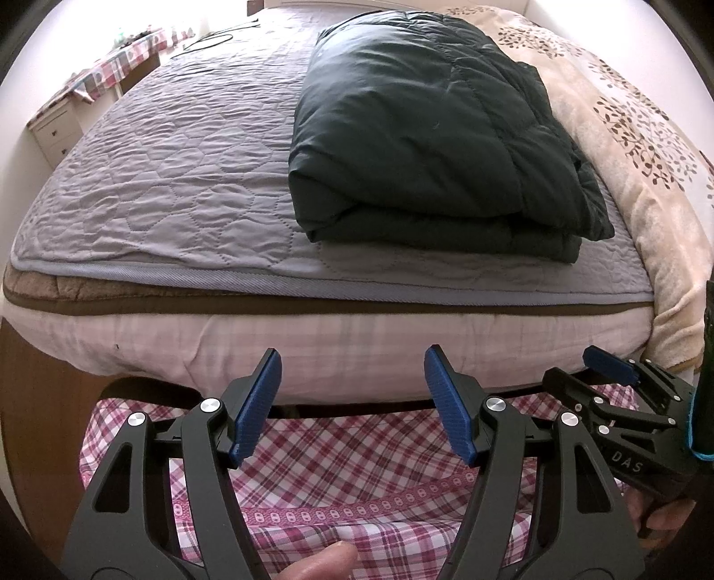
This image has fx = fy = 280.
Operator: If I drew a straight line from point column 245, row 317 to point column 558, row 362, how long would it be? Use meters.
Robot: Looks like 0.269 m.
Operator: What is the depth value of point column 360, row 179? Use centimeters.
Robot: Its depth is about 13.7 cm.
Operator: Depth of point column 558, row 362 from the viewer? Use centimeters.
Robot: I'd say 19.1 cm.
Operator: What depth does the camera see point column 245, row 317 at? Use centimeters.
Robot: It's roughly 17.2 cm from the lens.
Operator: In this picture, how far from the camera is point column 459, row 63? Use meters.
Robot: The depth is 0.132 m.
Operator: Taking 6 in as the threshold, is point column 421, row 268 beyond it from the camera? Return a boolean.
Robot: True
